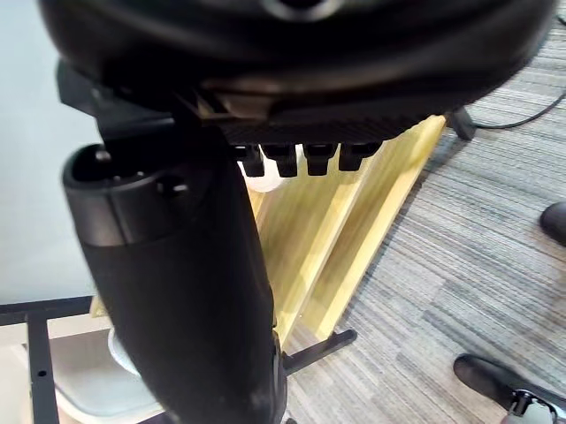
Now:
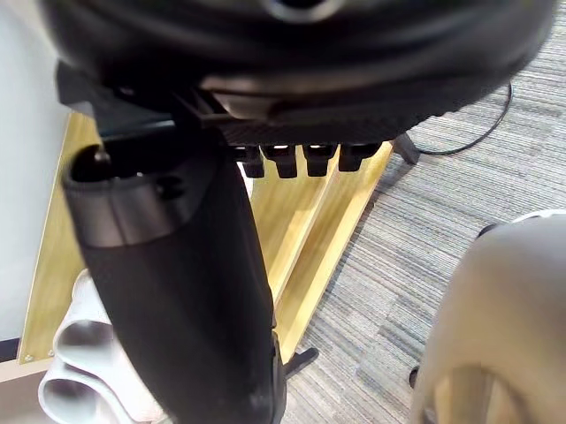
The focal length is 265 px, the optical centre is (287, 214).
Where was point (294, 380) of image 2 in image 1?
[331, 360]
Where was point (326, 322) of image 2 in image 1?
[366, 305]
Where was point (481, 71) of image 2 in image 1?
on the gripper
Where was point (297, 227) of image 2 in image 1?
[340, 203]
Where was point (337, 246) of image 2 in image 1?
[378, 229]
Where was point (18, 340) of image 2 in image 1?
[91, 297]
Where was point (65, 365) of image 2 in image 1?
hidden
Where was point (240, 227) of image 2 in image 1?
on the gripper
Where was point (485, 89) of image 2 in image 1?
on the gripper
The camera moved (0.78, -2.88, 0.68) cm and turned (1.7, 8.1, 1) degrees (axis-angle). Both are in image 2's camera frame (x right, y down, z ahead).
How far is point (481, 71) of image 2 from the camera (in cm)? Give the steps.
Match in image 1: it moves with the camera, so can't triangulate
Estimated depth ≈ 4.6 cm
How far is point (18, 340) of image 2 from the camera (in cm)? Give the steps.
Match in image 1: (91, 297)
Lens distortion: too large to triangulate
Estimated depth ≈ 37.2 cm
